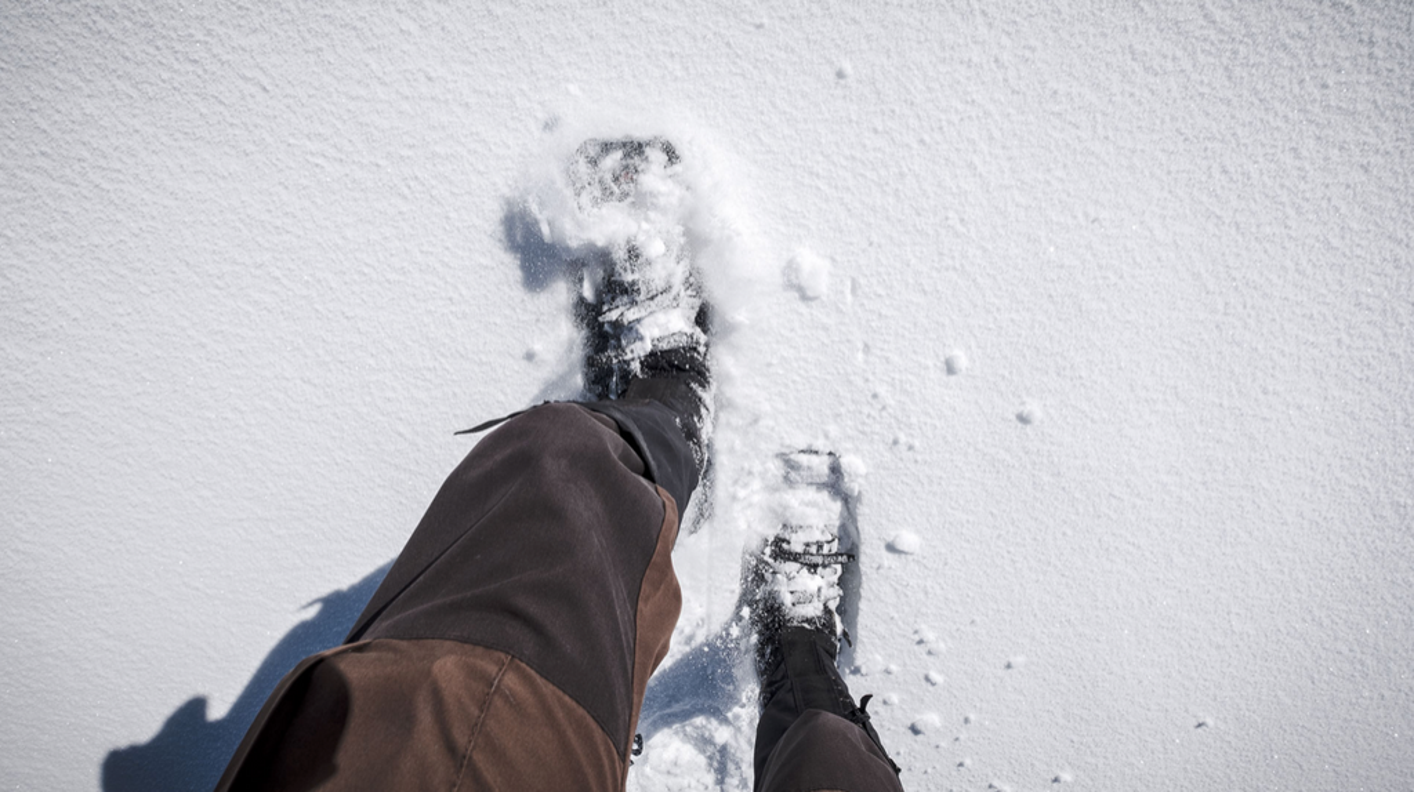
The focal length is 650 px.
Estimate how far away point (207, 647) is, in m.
0.715
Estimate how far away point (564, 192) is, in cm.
59.3
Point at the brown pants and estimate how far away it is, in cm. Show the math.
Location: (506, 635)
Edges: (217, 788), (674, 529)
Size in pixels = sqrt((674 - 217)^2 + (788 - 529)^2) = 525 px
Real size ≈ 28.6 cm
Depth = focal length * real size / size in pixels = 650 * 28.6 / 525 = 35.4 cm
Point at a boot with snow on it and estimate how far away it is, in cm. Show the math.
Location: (644, 297)
Edges: (619, 141), (681, 508)
Size in pixels = sqrt((681 - 619)^2 + (508 - 141)^2) = 372 px
Real size ≈ 35.4 cm
Depth = focal length * real size / size in pixels = 650 * 35.4 / 372 = 61.9 cm
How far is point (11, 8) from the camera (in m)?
0.541
